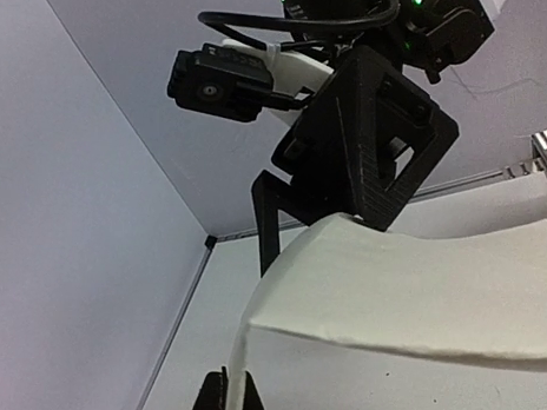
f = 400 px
Q: Is the surface at 415,121 less than 3 inches out from the lens? (Y/N)
A: N
Q: At what distance from the camera does the surface at 307,194 appear, in inches?
A: 10 inches
Q: Is the surface at 534,192 out past 32 inches from the camera? (Y/N)
A: N
Q: What's the z-distance of the surface at 297,143 from the camera, in inches?
A: 10 inches
